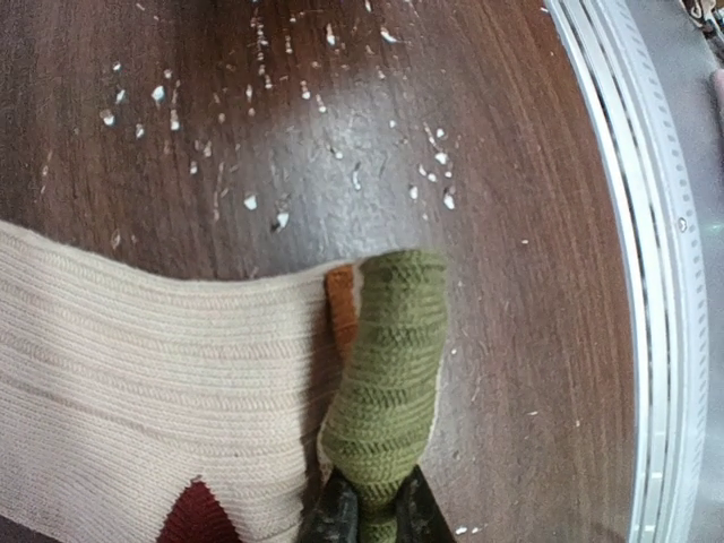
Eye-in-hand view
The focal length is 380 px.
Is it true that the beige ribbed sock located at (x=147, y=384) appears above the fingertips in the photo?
Yes.
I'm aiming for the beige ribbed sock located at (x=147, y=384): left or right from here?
Left.
